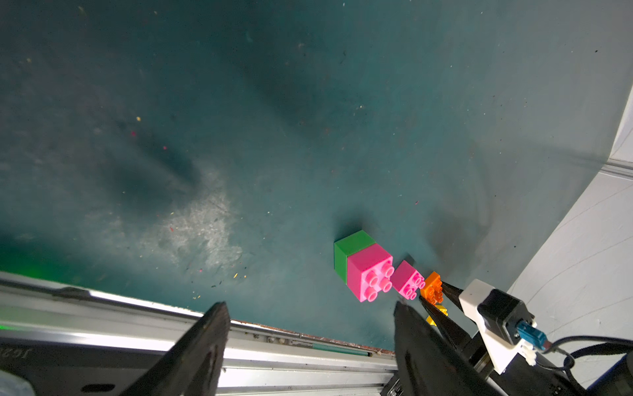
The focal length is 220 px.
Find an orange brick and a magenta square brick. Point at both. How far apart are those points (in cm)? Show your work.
Orange brick: pixel (432, 292), depth ~ 31.8 cm
Magenta square brick: pixel (370, 268), depth ~ 16.8 cm
Offset across the image ~ 15.0 cm
Depth offset = 31.8 - 16.8 = 15.0 cm
Total distance = sqrt(offset across the image**2 + depth offset**2) = sqrt(15.0**2 + 15.0**2) = 21.2 cm
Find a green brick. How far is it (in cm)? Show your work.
Location: (352, 244)
Edge pixels: (335, 270), (363, 231)
Apparent span = sqrt((363 - 335)**2 + (270 - 231)**2) = 48 px
True span ~ 4.2 cm
Distance = focal length * true span / apparent span = 220 * 4.2 / 48 = 19.2 cm
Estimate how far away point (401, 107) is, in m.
0.18
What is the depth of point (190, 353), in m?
0.07
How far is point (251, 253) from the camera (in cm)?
15.7
